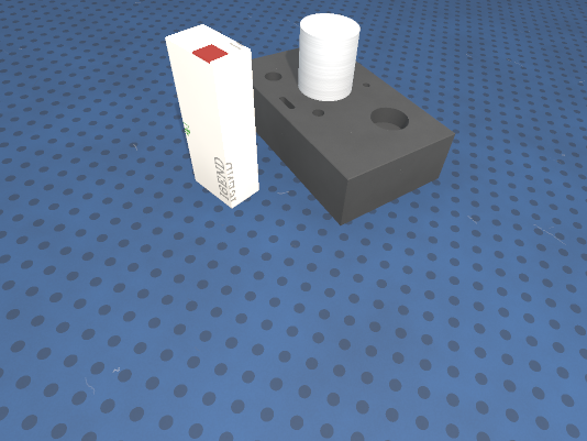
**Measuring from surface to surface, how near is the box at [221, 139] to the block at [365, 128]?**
About 2.9cm.

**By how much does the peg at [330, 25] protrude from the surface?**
About 4.3cm.

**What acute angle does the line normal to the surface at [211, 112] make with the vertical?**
About 90 degrees.

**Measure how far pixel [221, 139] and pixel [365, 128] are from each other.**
About 9.5cm.

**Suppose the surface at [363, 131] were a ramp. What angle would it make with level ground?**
About 0 degrees.

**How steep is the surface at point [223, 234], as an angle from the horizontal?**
About 0 degrees.

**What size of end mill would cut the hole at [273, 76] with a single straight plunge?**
About 1.3cm.

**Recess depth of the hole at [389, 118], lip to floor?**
About 1.2cm.

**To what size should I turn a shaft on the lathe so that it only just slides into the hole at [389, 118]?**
About 2.6cm.

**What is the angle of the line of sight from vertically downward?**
About 41 degrees.

